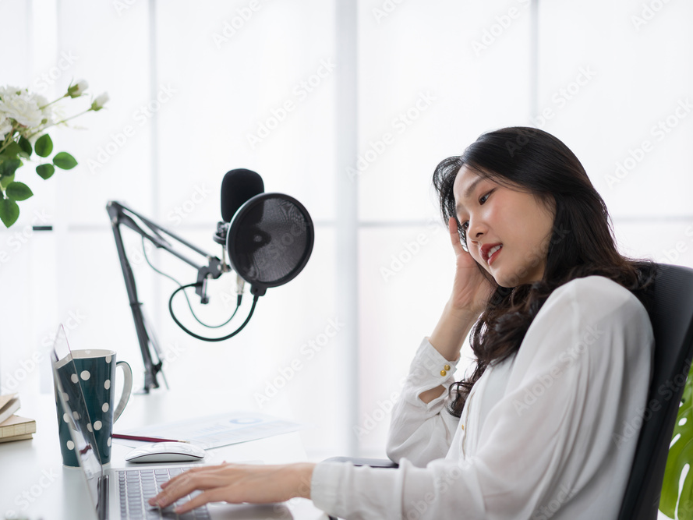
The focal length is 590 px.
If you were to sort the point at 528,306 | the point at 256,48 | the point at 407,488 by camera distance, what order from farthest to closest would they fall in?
the point at 256,48 > the point at 528,306 > the point at 407,488

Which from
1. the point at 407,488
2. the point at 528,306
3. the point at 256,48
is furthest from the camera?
the point at 256,48

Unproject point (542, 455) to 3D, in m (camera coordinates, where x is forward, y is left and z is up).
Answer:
(0.80, -0.26, -0.26)

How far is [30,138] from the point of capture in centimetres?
121

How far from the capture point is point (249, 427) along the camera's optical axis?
124 centimetres

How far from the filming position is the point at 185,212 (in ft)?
8.29

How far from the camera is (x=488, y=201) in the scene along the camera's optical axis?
111 cm

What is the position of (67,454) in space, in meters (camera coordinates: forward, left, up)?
(0.98, 0.46, -0.32)

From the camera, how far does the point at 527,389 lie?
32.2 inches

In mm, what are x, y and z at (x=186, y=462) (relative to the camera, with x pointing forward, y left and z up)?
(1009, 274, -347)

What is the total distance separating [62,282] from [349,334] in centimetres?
123

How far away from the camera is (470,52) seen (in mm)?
2538

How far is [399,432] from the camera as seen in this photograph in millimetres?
1300

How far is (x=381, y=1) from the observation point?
2509mm

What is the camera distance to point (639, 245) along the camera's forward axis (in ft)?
8.53

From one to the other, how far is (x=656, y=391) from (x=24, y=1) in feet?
8.85

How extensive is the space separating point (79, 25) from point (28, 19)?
0.69ft

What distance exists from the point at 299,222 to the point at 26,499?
1.98ft

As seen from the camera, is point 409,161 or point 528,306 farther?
point 409,161

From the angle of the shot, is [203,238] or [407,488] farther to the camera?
[203,238]

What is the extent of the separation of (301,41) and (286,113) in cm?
31

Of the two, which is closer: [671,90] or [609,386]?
[609,386]

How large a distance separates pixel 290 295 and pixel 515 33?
1.48 m
